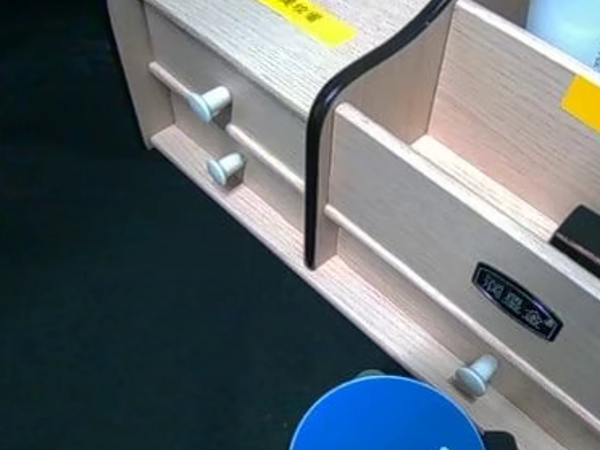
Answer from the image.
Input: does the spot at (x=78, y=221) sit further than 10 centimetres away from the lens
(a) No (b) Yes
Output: b
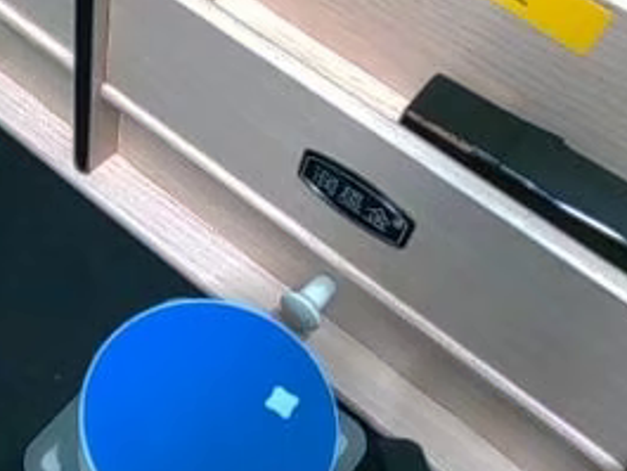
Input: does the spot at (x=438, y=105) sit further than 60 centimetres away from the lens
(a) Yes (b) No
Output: b
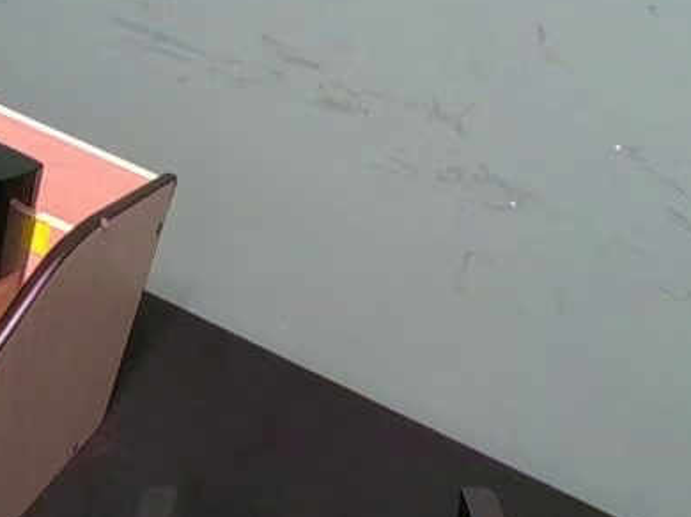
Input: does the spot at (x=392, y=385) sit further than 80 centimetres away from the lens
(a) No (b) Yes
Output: a
